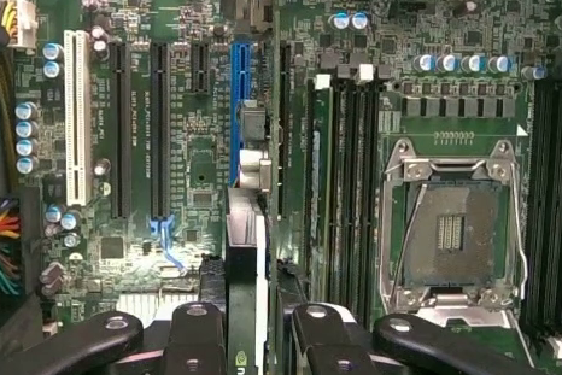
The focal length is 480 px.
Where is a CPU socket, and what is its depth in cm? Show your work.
Pixel: (451, 259)
Endpoints: (451, 318), (455, 157)
Size in pixels = √((455 − 451)² + (318 − 157)²) = 161 px
Physical size ≈ 8.7 cm
Depth = focal length × physical size ÷ size in pixels = 480 × 8.7 ÷ 161 = 25.9 cm
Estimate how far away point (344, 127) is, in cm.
25.0
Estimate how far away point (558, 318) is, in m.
0.263
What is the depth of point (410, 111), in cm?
24.6
